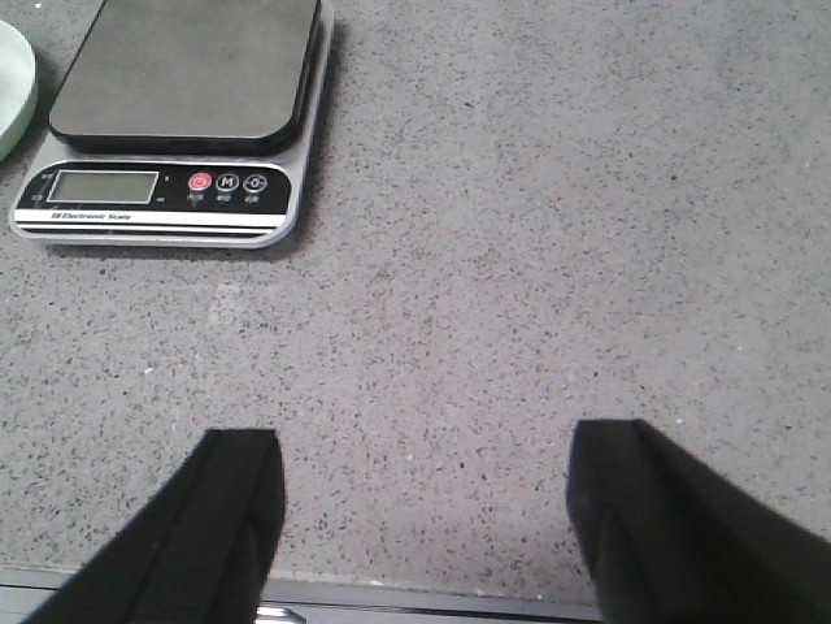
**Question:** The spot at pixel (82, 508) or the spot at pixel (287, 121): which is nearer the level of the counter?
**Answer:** The spot at pixel (82, 508).

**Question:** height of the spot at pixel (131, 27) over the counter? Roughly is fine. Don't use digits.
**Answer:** Four centimetres.

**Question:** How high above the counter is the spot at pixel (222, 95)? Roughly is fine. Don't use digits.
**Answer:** Four centimetres.

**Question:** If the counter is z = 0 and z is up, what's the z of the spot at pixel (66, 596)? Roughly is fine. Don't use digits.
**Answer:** Twenty centimetres.

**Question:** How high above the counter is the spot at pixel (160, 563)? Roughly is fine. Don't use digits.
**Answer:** Nineteen centimetres.

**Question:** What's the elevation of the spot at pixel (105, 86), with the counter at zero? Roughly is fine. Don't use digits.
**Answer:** Four centimetres.

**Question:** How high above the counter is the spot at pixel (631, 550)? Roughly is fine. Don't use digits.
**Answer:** Eighteen centimetres.

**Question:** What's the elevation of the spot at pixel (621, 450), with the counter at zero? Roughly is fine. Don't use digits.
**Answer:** Seventeen centimetres.

